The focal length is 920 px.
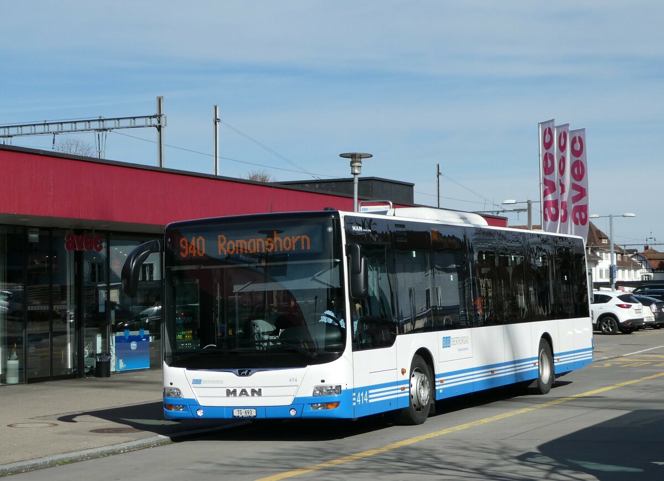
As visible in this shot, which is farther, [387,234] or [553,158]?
[553,158]

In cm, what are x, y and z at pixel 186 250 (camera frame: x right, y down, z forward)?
(-185, 12, 1166)

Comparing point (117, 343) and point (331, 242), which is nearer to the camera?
point (331, 242)

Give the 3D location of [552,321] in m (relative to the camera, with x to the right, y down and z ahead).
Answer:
(4.11, 1.51, 17.08)

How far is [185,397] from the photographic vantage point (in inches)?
446

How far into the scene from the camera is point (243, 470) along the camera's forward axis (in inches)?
363

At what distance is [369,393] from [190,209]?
10244 mm

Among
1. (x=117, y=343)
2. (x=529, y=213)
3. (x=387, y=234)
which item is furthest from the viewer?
(x=529, y=213)

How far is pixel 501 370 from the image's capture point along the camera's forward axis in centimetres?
1492

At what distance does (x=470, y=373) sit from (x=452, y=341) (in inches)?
32.1

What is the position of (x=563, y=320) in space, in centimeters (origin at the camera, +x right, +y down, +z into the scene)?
(444, 154, 1758)

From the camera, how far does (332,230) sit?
11.0m

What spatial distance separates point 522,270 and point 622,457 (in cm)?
691

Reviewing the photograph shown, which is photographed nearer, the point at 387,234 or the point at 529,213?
the point at 387,234

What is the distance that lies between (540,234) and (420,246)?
4.97 meters

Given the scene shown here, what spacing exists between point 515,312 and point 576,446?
5.77 metres

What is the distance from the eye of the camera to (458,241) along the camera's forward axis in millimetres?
14055

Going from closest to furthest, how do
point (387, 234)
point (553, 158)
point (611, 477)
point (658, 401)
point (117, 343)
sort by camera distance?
1. point (611, 477)
2. point (387, 234)
3. point (658, 401)
4. point (117, 343)
5. point (553, 158)

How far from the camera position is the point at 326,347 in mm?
10789

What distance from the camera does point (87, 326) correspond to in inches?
821

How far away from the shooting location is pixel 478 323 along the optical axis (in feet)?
46.8

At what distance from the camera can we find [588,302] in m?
18.8

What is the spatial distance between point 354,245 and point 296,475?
116 inches
